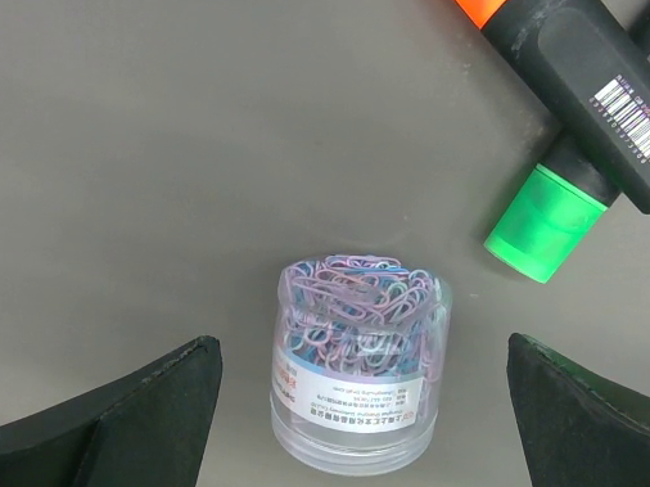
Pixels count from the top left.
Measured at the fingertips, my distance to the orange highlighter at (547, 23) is 10.3 cm.
